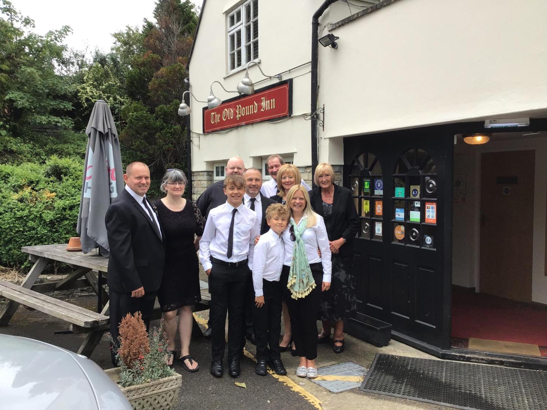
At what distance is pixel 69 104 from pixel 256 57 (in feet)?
34.0

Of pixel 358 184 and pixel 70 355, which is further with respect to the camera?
pixel 358 184

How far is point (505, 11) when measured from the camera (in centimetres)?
391

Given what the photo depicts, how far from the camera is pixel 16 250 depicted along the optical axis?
7203mm

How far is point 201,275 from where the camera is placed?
8.55m

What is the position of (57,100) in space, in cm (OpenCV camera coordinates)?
(-767, -371, 1552)

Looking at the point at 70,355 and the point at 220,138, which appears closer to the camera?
the point at 70,355

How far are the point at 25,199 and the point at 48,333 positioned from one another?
3278 millimetres

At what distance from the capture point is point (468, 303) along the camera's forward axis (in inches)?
255

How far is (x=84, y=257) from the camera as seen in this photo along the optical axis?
5.27 m

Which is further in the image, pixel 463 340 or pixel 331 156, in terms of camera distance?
pixel 331 156

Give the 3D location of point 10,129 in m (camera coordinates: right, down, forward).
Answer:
(-8.32, -2.38, 13.85)

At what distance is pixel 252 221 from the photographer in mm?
4223

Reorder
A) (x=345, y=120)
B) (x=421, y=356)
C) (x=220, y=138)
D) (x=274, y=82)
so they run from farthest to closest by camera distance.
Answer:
(x=220, y=138)
(x=274, y=82)
(x=345, y=120)
(x=421, y=356)

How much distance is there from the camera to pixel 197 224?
4.30 m

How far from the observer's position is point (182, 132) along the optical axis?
16.8 meters

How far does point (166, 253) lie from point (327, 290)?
65.2 inches

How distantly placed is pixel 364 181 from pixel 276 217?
2.17 meters

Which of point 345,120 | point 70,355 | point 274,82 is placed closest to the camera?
point 70,355

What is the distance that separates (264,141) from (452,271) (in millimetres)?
3825

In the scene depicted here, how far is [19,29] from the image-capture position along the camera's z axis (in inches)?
576

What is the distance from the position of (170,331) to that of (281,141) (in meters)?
3.97

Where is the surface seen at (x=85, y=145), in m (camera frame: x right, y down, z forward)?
(-6.17, -1.94, 14.36)
